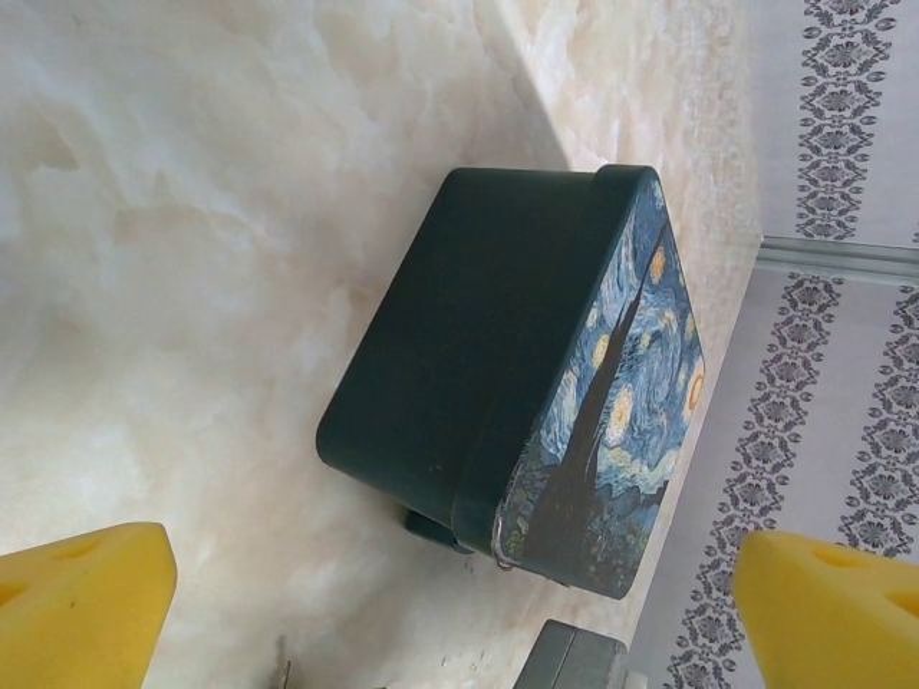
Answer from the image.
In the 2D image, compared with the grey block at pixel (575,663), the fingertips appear higher.
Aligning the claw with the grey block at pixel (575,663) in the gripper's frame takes 3.2 cm right and 6.8 cm down.
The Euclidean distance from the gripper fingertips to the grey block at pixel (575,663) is 8.0 cm.
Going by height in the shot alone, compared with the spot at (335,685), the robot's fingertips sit higher.
